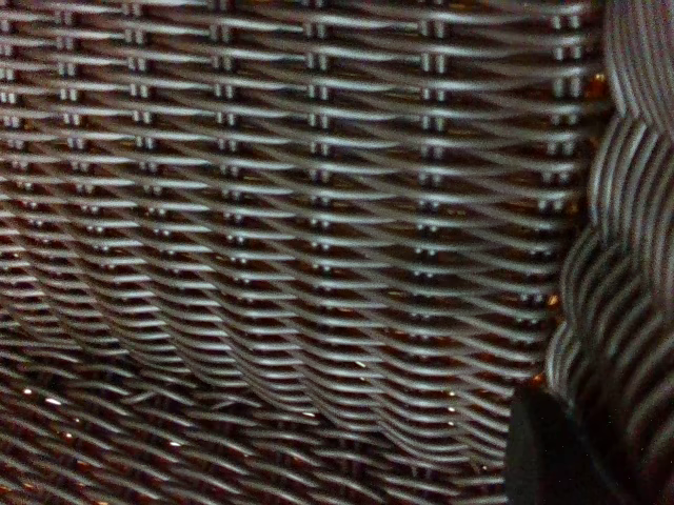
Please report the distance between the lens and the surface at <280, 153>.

Looks like 0.161 meters.

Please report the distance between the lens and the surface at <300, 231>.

Looks like 0.168 meters.

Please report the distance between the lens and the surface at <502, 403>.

Looks like 0.169 meters.

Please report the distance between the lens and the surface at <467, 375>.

Looks like 0.169 meters.

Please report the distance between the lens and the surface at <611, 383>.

Looks like 0.112 meters.

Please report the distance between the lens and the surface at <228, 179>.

Looks like 0.169 meters.

